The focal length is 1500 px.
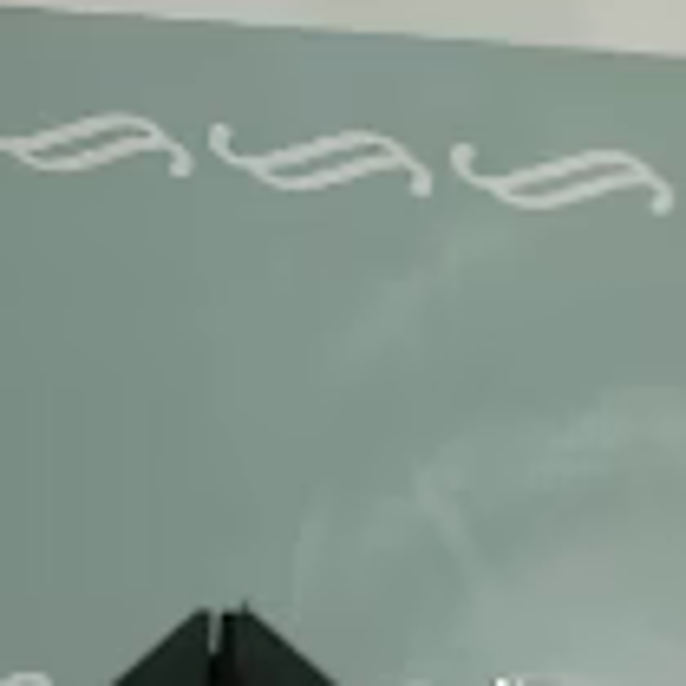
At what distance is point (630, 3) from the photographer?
22.6 centimetres

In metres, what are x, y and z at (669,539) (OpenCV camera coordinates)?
(0.056, 0.034, 0.263)

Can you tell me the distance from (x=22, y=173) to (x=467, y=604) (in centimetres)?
10.8

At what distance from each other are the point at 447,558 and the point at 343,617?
2.2cm

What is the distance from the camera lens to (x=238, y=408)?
0.250m

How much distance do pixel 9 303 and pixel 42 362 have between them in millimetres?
12

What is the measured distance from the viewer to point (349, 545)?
0.859 ft

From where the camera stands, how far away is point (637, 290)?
0.244 m

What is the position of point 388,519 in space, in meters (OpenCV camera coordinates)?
(0.008, 0.031, 0.260)

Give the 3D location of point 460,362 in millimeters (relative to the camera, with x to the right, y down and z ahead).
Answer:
(19, 3, 248)

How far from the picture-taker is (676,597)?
267 millimetres

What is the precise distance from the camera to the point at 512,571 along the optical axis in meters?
0.265

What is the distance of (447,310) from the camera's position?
24.4 centimetres

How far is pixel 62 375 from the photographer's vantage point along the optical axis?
0.247 meters

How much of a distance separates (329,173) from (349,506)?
60 millimetres

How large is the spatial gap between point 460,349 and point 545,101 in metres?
0.043

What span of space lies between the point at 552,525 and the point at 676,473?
0.022 metres

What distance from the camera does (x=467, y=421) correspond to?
0.829 ft
